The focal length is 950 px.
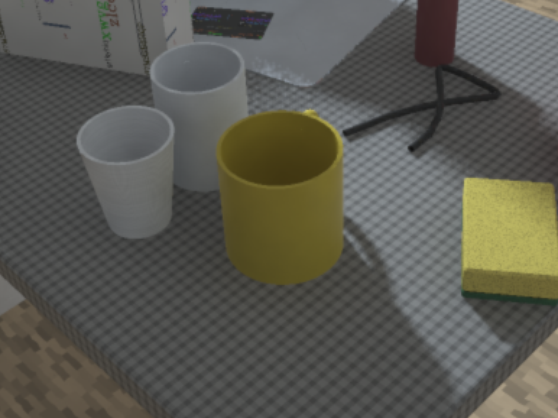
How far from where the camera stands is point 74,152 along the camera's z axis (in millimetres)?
828

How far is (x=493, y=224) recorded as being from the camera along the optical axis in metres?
0.70

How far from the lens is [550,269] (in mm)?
662

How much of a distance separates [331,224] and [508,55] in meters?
0.33

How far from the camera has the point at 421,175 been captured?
30.91 inches

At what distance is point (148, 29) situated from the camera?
0.87 m

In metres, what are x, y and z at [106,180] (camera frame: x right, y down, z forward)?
(-0.127, -0.021, 0.694)

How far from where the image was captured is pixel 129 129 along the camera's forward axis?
742mm

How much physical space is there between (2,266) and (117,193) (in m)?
0.12

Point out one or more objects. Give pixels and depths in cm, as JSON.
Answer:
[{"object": "mug", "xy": [200, 109], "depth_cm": 72.6}]

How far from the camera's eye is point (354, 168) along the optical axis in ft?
2.61

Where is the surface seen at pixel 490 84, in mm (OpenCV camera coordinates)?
(192, -113, 867)

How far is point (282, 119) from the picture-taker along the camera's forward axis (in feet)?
2.32
